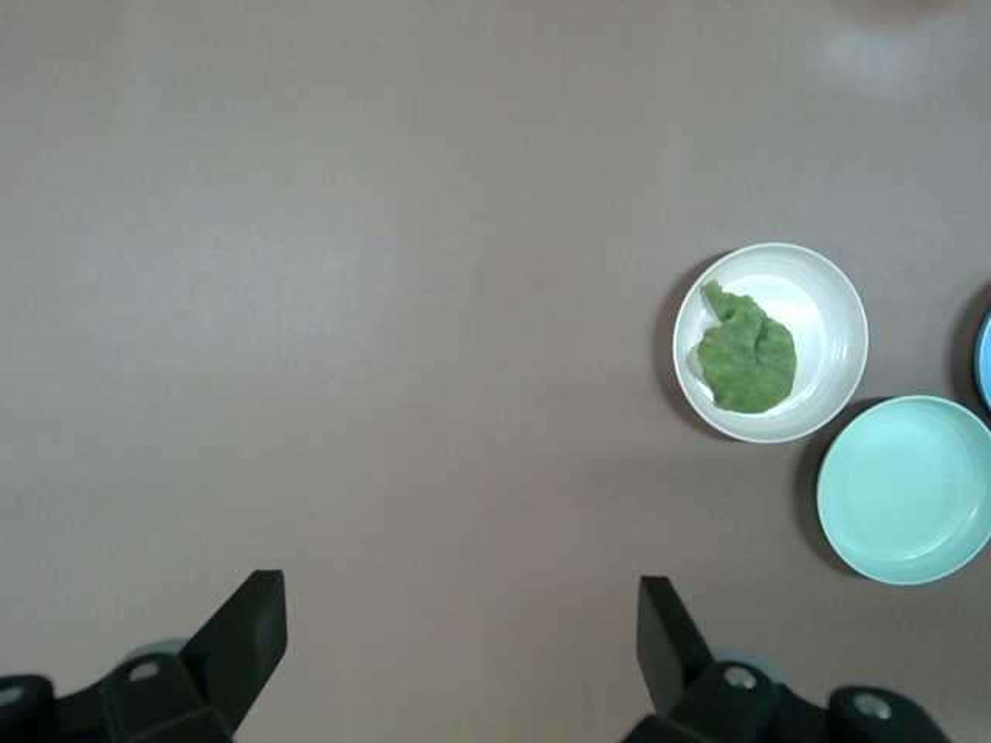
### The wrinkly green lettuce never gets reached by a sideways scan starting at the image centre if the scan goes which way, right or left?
left

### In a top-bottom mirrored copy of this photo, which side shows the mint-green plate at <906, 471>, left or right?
right

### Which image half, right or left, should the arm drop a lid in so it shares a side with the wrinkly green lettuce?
right

